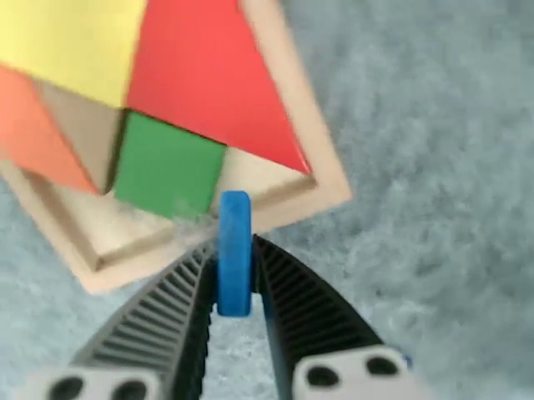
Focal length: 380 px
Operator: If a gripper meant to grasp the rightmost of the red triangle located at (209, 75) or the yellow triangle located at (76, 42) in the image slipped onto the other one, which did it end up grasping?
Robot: the yellow triangle
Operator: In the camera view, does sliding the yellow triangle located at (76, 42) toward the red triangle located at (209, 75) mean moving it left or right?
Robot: right
